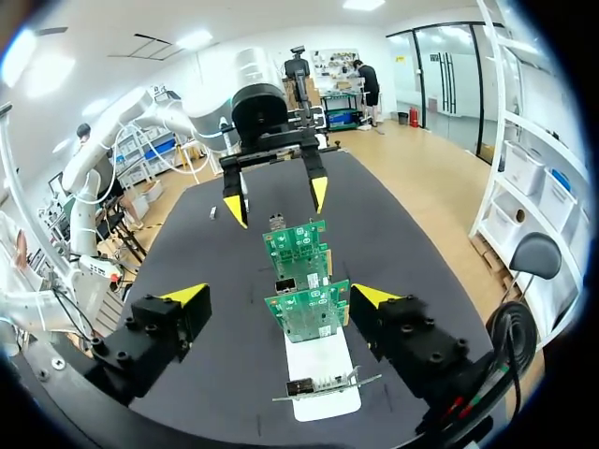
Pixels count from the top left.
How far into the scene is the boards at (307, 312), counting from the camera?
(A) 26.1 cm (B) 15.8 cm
B
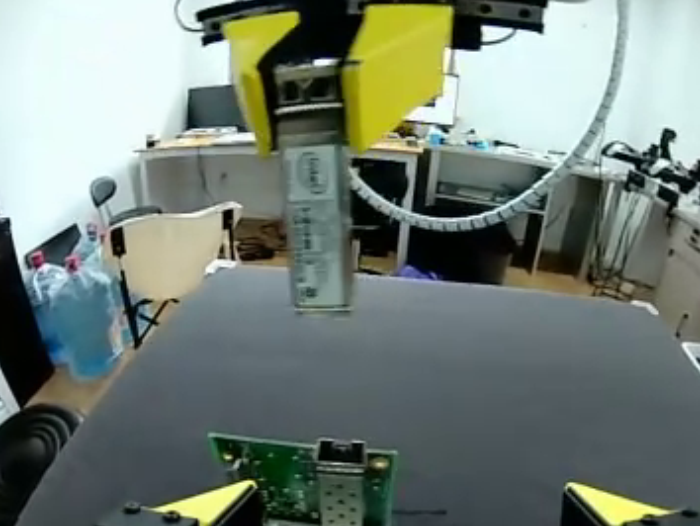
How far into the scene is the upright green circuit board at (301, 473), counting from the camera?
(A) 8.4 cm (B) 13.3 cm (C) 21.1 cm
B
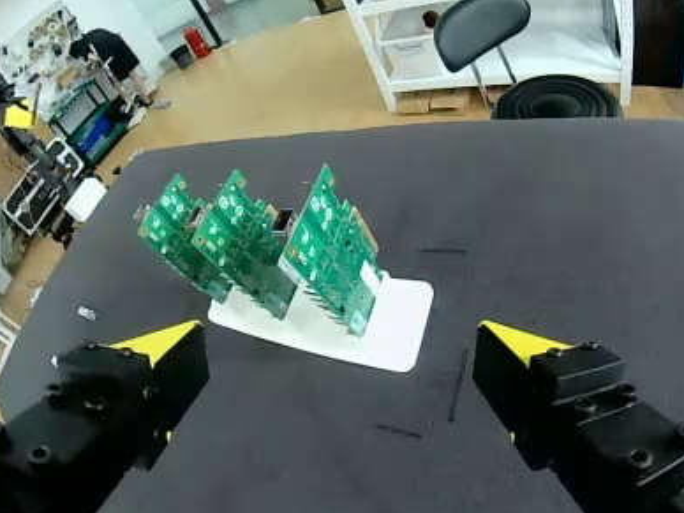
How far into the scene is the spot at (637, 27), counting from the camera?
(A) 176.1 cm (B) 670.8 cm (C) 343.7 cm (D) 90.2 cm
D
